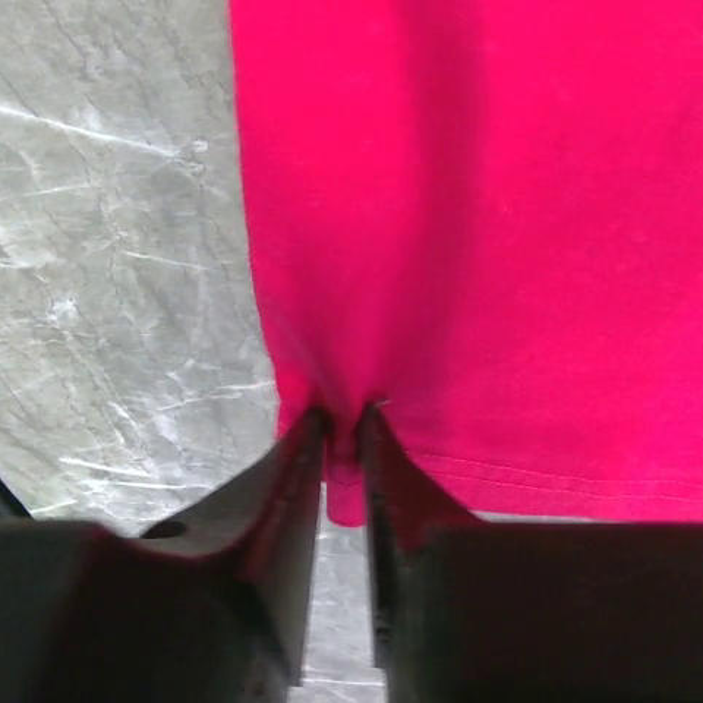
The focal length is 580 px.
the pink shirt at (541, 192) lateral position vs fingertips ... Right by 4 centimeters.
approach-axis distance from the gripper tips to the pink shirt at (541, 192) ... 1 centimeter.
